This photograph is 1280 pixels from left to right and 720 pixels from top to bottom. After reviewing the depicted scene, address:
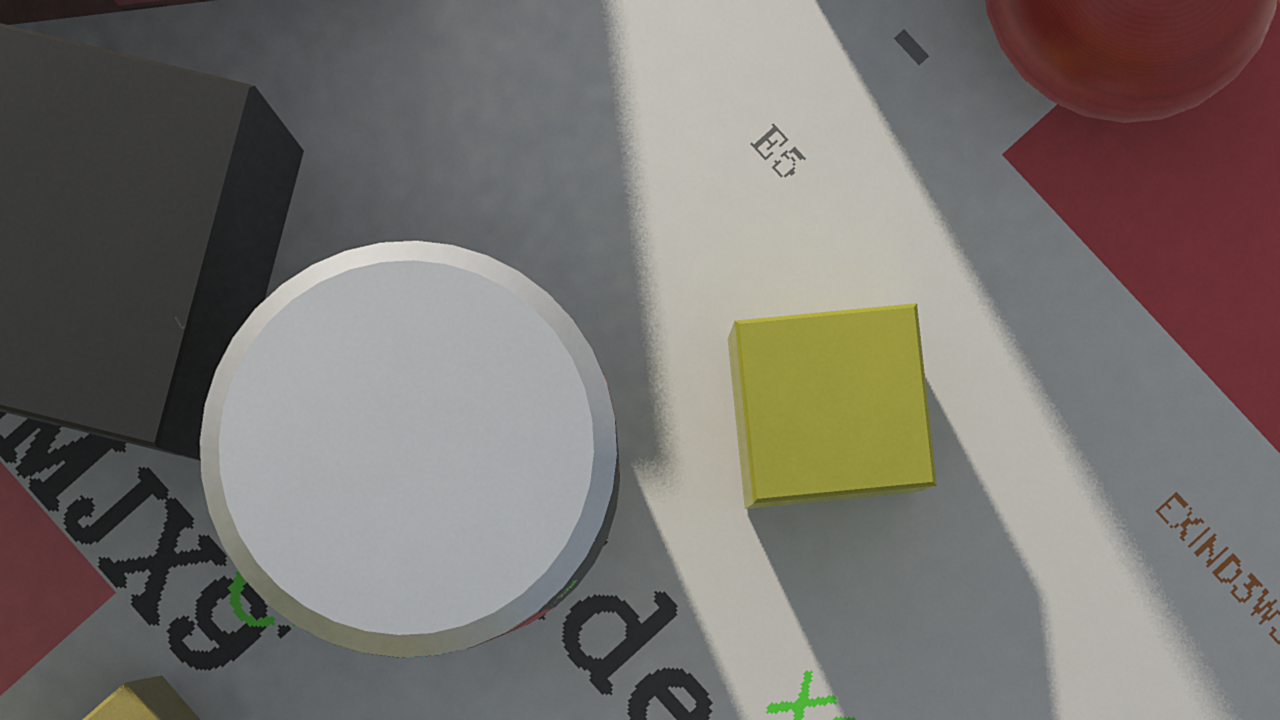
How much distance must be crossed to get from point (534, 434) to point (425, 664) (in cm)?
12.2

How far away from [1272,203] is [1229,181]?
0.035 ft

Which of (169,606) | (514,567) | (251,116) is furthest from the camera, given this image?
(169,606)

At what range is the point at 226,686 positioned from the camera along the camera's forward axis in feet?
1.698

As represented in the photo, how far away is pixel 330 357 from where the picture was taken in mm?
414

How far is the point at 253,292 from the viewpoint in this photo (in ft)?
1.672

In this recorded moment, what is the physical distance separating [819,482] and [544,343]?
92mm

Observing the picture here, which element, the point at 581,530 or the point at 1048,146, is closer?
the point at 581,530

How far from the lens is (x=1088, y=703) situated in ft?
1.699

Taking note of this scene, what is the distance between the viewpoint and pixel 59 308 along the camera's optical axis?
454mm

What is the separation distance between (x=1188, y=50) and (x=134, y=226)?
21.5 centimetres

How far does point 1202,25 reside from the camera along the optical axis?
0.479m

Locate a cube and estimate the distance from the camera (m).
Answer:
[831,406], 0.486 m

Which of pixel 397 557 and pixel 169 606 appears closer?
pixel 397 557

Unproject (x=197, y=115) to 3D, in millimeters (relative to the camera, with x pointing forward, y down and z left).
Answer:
(458, -48, 86)

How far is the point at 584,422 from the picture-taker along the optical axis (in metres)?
0.413

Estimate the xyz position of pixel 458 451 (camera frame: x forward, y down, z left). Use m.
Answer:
(0.413, 0.016, 0.032)

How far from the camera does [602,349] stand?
52.5 centimetres
